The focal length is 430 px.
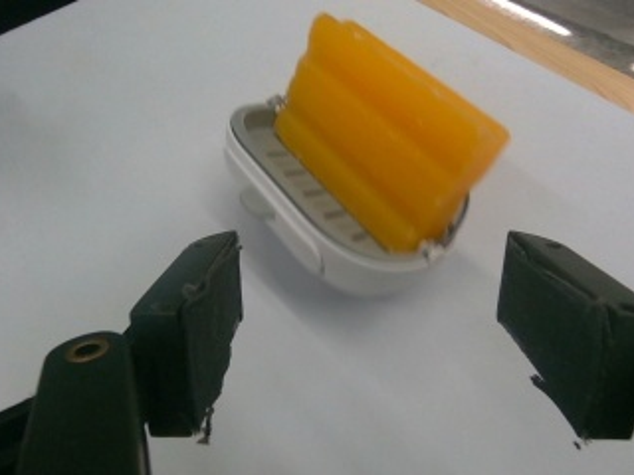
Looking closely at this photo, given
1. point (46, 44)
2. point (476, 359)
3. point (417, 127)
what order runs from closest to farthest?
point (417, 127) < point (476, 359) < point (46, 44)

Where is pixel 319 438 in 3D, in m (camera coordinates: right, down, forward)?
(0.001, 0.090, 0.191)

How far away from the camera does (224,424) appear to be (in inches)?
7.79

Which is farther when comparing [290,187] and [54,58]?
[54,58]

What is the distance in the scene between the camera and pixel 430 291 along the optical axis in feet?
0.73

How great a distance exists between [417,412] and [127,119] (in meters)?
0.27

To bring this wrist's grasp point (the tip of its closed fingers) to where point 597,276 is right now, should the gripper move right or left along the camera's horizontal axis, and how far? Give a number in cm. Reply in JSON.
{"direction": "right", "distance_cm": 3.8}

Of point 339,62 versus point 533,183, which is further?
point 533,183

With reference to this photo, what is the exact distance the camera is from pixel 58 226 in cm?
26.6

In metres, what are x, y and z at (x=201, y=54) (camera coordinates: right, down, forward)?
(-0.091, -0.144, 0.340)

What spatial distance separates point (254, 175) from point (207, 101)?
0.412 ft

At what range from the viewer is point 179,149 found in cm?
28.9

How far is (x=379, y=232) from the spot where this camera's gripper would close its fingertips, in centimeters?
8.5

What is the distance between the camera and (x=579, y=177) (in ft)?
0.82

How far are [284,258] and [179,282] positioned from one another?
16.1 centimetres

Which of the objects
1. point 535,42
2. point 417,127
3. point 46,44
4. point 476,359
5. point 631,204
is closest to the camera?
point 417,127

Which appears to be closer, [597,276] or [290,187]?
[597,276]

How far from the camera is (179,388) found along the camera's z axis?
7.1cm

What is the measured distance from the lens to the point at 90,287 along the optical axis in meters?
0.24

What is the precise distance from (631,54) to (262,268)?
54.10 inches

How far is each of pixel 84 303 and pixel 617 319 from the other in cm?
24.5

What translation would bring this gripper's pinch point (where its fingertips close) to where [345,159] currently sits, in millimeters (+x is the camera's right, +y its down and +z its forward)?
(1, -46, 93)

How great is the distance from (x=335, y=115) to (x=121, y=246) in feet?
0.48

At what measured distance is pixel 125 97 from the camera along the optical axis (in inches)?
12.65

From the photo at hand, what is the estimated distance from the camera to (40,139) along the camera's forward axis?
30.7cm

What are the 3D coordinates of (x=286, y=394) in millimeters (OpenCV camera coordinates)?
(-14, 74, 202)

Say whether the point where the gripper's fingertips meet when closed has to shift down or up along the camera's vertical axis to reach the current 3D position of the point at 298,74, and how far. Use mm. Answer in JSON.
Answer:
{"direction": "up", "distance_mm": 91}
